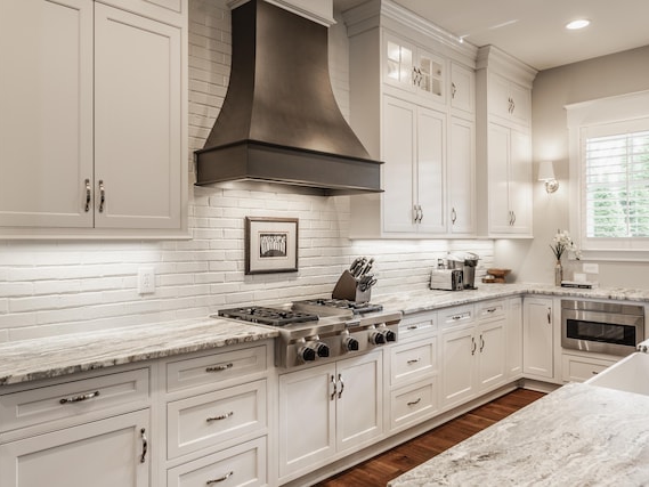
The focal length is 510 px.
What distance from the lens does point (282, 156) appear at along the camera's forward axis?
2703 millimetres

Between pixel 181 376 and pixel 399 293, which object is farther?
pixel 399 293

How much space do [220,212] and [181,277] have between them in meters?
0.45

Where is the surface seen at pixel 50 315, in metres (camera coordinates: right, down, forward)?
(-1.28, 0.34, 2.39)

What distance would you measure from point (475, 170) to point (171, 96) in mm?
2966

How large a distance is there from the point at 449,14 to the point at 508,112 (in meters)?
1.37

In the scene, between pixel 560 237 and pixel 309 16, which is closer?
pixel 309 16

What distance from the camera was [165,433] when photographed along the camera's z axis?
84.7 inches

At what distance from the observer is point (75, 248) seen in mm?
2473

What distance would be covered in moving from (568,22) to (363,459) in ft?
11.7

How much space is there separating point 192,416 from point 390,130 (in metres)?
2.41

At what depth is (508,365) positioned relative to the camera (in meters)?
4.47

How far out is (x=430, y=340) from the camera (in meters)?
3.57

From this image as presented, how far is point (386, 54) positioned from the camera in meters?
3.69

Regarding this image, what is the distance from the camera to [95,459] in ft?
6.39

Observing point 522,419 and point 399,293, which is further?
point 399,293

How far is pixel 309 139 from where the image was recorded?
288 cm

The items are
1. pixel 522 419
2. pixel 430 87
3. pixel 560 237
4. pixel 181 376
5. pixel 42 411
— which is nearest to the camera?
pixel 522 419

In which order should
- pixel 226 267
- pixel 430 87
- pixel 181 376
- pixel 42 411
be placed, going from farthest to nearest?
pixel 430 87, pixel 226 267, pixel 181 376, pixel 42 411

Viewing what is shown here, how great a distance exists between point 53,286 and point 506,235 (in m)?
3.83

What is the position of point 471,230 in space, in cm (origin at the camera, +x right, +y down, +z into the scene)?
(131, -11, 452)

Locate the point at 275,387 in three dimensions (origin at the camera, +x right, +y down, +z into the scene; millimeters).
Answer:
(-248, 725, 2566)

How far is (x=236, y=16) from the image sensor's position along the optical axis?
302 centimetres
